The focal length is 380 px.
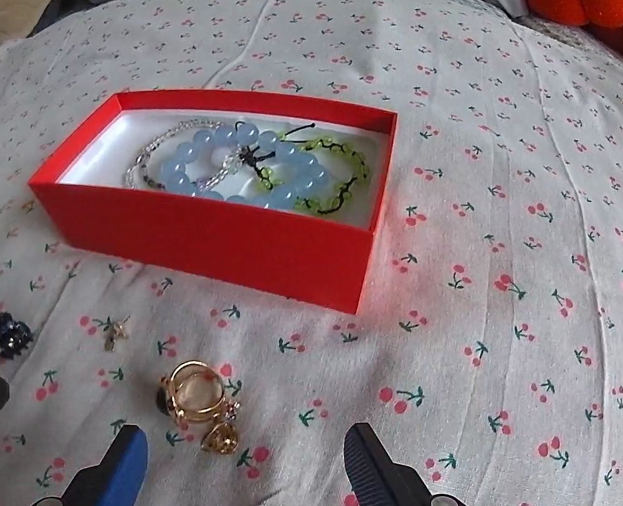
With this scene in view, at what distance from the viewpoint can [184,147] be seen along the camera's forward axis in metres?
0.182

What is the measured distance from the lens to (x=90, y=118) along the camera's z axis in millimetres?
201

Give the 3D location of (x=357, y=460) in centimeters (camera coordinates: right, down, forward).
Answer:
(1.5, 5.7, 9.7)

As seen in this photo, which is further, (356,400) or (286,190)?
(286,190)

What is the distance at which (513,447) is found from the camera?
132 mm

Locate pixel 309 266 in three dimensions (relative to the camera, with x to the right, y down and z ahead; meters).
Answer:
(-0.001, 0.005, 0.160)

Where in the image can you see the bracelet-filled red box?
[208, 234]

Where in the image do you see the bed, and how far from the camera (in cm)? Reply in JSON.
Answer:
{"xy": [526, 206], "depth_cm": 22.4}

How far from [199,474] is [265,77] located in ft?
0.960

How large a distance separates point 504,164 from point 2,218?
364 millimetres

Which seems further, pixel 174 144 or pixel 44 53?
pixel 44 53

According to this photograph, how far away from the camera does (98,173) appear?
197 millimetres

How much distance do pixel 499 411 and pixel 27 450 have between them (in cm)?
21.8

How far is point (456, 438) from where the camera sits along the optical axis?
0.137m

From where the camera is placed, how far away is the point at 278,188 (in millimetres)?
171

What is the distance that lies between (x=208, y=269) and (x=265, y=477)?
0.101 meters

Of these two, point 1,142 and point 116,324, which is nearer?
point 116,324

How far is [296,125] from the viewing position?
205 millimetres

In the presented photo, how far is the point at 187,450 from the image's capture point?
13.6 centimetres
